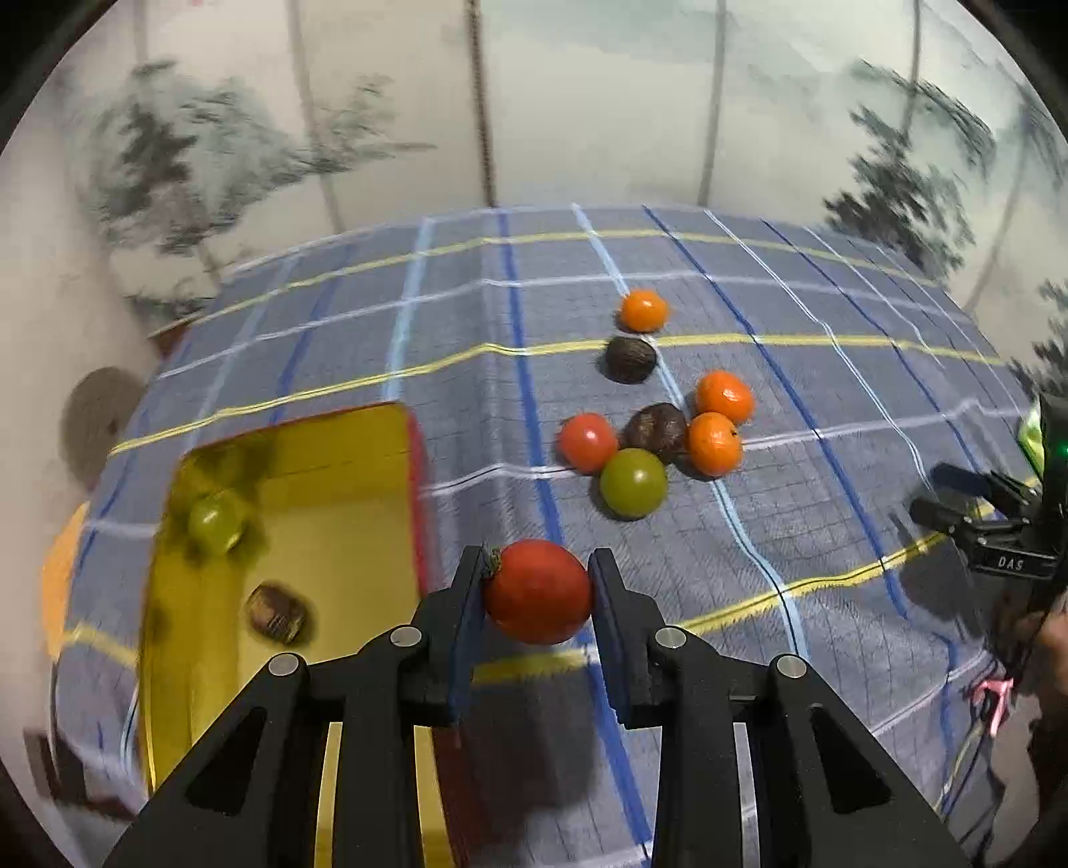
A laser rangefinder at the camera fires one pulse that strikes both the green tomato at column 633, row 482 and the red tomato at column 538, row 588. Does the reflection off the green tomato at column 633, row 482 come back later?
yes
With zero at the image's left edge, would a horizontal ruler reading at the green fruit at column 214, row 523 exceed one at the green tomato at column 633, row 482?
no
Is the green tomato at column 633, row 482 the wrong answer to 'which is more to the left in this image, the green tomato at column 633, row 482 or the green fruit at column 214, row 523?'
yes
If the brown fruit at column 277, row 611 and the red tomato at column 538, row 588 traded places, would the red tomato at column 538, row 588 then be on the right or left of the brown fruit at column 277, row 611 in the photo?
left
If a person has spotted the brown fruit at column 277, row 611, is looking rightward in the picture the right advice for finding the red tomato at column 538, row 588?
yes
